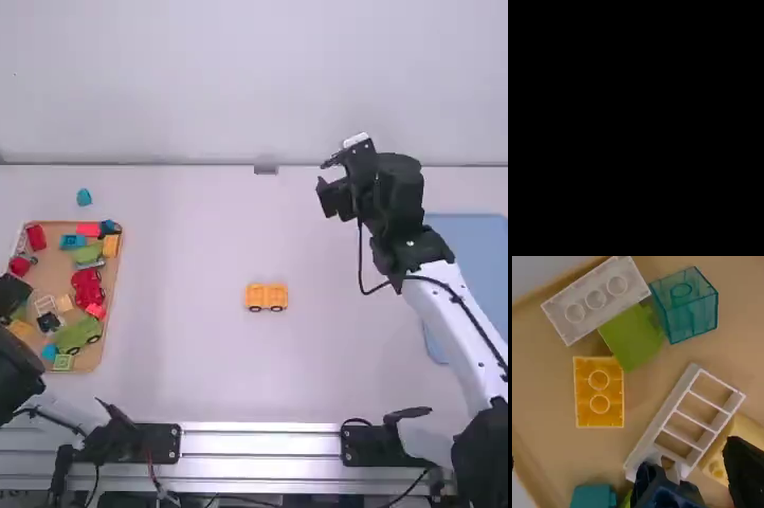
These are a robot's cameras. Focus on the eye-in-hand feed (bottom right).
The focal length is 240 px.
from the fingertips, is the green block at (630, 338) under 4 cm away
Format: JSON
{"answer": false}
